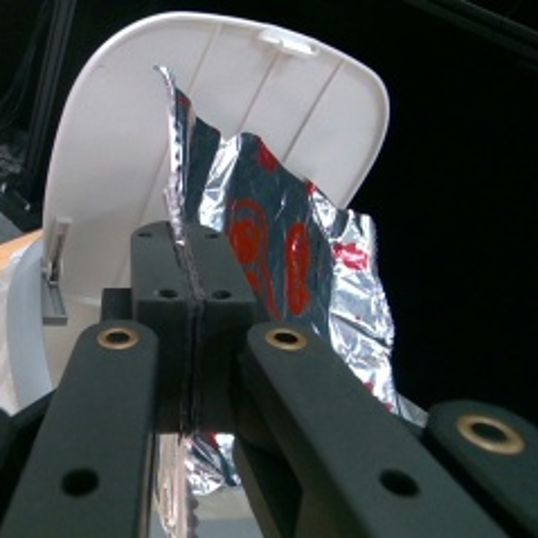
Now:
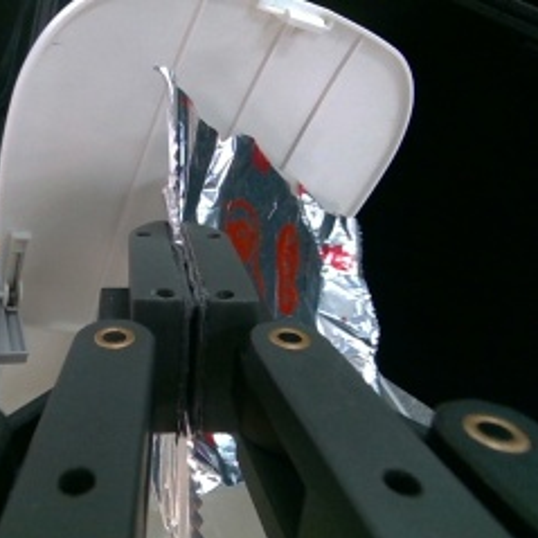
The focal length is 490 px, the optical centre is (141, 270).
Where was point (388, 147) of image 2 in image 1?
[370, 152]
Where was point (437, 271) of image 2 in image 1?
[437, 279]
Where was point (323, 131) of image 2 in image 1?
[313, 138]
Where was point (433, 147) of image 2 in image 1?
[432, 159]
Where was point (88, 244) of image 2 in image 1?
[118, 229]
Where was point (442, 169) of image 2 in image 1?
[441, 181]
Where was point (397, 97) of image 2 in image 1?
[375, 111]
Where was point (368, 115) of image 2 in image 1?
[351, 125]
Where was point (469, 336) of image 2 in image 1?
[469, 343]
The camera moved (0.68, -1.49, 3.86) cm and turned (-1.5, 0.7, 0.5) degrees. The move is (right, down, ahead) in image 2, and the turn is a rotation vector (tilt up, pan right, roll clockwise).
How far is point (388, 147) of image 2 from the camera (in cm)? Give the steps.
Match in image 1: (370, 152)
Lens distortion: small
Corrected for the turn = (370, 152) rotated by (1.5, -0.7, -0.5) degrees = (363, 137)
Disparity in x = 363 - 388 = -25 px
Pixels from centre = 363 - 141 = 222 px
Depth = (focal length × move right - pixels from centre × move ahead) / disparity = (490 × 0.68 - 222 × 3.86) / (-25) = (333.2 - 856.92) / (-25) = -523.72 / (-25) = 20.9 cm
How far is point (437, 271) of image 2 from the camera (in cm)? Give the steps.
Match in image 1: (437, 279)
Lens distortion: small
Corrected for the turn = (437, 279) rotated by (1.5, -0.7, -0.5) degrees = (429, 264)
Disparity in x = 429 - 437 = -8 px, too small to triangulate
Depth ≈ 101.9 cm
